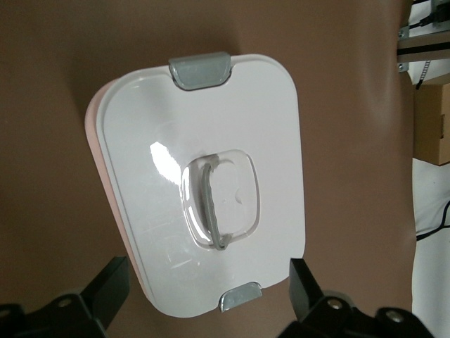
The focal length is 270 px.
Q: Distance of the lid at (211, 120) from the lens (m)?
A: approx. 0.316 m
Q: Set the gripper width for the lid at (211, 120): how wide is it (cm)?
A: approx. 24.7 cm
